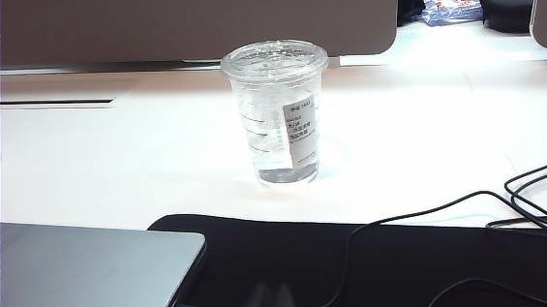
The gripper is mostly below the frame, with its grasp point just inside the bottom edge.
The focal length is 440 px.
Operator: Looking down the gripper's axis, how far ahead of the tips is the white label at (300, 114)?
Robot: 0.274 meters
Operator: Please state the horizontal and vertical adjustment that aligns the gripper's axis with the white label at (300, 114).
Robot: left 0.010 meters and down 0.105 meters
